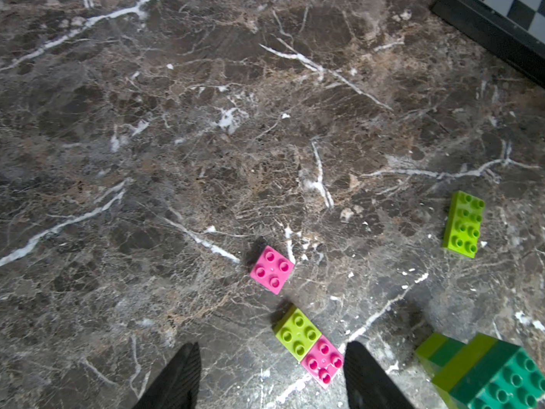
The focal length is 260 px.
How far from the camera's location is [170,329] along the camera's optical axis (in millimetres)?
241

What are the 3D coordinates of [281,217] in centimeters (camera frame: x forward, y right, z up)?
(27.2, 0.9, -1.3)

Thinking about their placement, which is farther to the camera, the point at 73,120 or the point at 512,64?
the point at 512,64

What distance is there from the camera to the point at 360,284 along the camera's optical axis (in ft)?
0.892

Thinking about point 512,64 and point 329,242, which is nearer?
point 329,242

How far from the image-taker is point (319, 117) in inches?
11.69

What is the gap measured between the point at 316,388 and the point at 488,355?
0.147m

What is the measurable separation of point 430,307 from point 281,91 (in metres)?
0.273

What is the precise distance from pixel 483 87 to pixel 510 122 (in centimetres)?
5.2

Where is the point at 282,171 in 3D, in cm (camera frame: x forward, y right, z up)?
(28.1, 1.1, 3.4)

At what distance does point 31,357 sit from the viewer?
0.223m

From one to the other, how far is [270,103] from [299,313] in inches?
8.21

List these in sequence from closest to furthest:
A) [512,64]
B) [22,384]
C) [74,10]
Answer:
1. [22,384]
2. [74,10]
3. [512,64]

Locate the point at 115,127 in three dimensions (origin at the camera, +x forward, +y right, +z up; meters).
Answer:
(0.265, -0.162, 0.074)

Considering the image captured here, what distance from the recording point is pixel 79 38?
0.275m

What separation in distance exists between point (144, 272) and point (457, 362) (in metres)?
0.291

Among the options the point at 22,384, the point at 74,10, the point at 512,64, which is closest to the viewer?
the point at 22,384

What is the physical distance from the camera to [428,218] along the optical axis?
294mm

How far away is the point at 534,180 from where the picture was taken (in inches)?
12.64

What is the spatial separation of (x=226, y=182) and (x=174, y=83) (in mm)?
118

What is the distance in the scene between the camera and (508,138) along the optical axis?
12.84 inches

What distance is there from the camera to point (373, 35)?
0.325 metres

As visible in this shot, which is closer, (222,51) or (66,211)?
(66,211)
